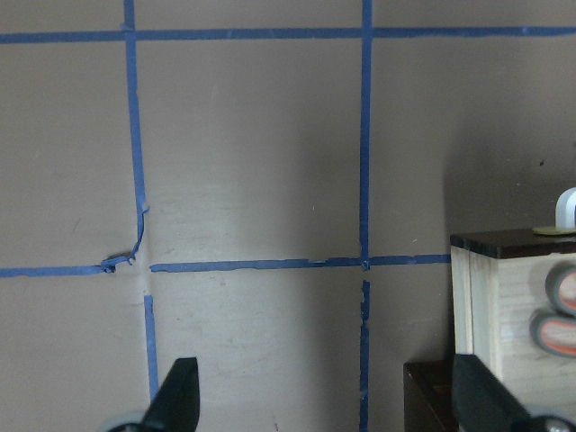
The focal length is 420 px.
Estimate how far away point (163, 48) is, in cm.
42.5
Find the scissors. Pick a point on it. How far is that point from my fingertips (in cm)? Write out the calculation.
Where the fingertips would meet: at (322, 367), depth ≈ 16.0 cm
Scissors: at (553, 328), depth ≈ 36.0 cm
Ahead = object depth − fingertip depth = 36.0 − 16.0 = 20.0 cm
Right of the fingertips ≈ 21.5 cm
Down from the fingertips ≈ 3.9 cm
Total distance = √(ahead² + right² + down²) = √(20.0² + 21.5² + 3.9²) = 29.6 cm
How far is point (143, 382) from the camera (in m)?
0.474
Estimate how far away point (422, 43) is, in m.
0.435
